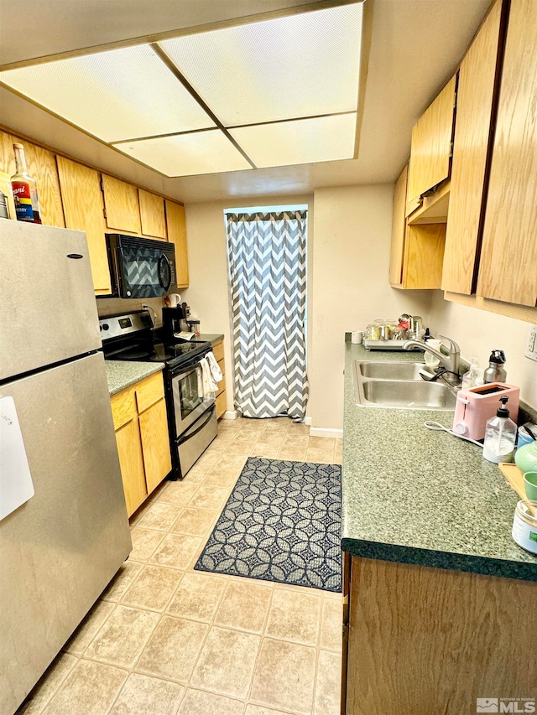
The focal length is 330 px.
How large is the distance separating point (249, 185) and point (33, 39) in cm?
176

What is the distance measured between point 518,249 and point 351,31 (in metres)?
0.81

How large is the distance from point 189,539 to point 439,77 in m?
2.49

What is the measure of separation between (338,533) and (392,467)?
47.1 inches

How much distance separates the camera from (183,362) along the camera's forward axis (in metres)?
2.49

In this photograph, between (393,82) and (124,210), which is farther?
(124,210)

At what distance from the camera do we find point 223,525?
6.68 ft

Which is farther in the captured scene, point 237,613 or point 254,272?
point 254,272

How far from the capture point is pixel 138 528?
2037 millimetres

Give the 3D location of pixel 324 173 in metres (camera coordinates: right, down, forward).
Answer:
(0.39, -1.31, 2.31)

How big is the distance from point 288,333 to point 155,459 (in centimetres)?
170

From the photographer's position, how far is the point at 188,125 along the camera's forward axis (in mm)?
1503

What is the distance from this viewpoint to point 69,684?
1248 mm

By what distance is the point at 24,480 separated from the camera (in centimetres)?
111

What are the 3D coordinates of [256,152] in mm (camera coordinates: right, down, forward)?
(-69, -1168, 1861)

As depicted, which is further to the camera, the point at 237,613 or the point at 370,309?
the point at 370,309

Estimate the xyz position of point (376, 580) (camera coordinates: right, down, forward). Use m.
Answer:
(0.24, 0.51, 0.74)

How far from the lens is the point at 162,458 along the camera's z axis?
232cm

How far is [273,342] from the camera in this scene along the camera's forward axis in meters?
3.33

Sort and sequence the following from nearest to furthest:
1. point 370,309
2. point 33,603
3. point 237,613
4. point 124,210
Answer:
point 33,603 < point 237,613 < point 124,210 < point 370,309

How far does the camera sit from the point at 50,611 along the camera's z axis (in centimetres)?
124

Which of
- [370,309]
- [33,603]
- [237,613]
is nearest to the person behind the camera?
[33,603]

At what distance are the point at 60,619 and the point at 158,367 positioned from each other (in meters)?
1.33
